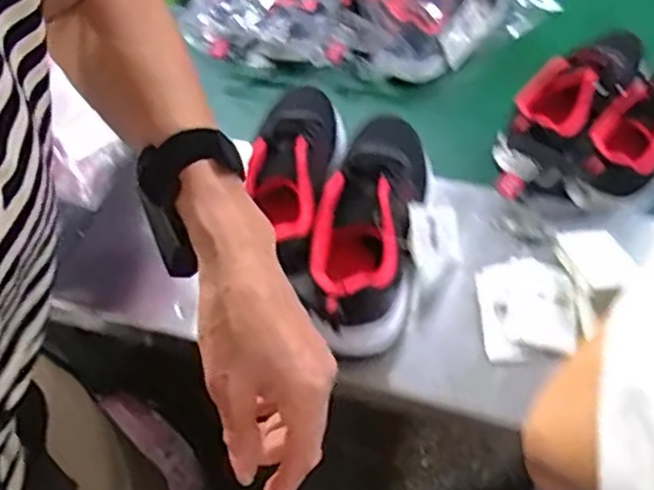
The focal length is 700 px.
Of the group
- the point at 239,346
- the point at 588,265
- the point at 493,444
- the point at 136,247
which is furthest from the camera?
the point at 493,444

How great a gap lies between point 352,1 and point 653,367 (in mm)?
612

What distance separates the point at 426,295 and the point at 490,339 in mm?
70

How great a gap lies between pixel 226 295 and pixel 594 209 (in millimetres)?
445

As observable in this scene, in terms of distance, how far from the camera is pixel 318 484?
46.58 inches

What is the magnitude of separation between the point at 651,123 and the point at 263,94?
0.440m

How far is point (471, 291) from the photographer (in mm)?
629

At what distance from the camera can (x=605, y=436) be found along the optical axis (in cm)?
33.7

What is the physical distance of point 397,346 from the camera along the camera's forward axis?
2.033 ft

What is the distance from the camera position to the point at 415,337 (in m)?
0.619

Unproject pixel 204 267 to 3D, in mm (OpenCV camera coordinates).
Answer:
(-66, 12, 384)

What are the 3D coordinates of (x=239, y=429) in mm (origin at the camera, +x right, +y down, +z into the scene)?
(-48, 101, 390)

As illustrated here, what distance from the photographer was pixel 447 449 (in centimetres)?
121.1

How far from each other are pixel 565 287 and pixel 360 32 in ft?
1.311

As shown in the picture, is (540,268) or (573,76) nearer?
(540,268)

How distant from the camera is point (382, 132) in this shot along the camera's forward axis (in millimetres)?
685

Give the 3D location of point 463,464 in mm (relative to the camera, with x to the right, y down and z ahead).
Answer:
(234, 375, 1195)

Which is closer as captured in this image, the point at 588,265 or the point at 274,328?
the point at 274,328

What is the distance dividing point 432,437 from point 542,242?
65.7 cm

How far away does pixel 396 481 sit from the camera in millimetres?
1217

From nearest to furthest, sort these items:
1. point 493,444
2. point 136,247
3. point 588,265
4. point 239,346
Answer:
1. point 239,346
2. point 588,265
3. point 136,247
4. point 493,444

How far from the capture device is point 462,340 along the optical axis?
1.996 feet

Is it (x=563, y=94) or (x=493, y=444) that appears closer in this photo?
(x=563, y=94)
